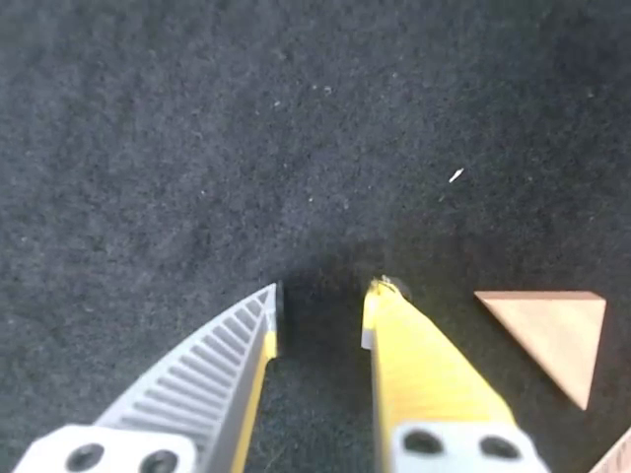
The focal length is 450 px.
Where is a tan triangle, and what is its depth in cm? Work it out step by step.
Position in the image: (552, 336)
Opposite edges: (528, 352), (592, 292)
Apparent size = √((592 − 528)² + (352 − 292)²) = 88 px
Actual size ≈ 2.4 cm
Distance = focal length × actual size ÷ apparent size = 450 × 2.4 ÷ 88 = 12.3 cm
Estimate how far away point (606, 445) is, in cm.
13.8
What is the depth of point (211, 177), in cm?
11.5
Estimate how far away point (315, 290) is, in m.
0.123
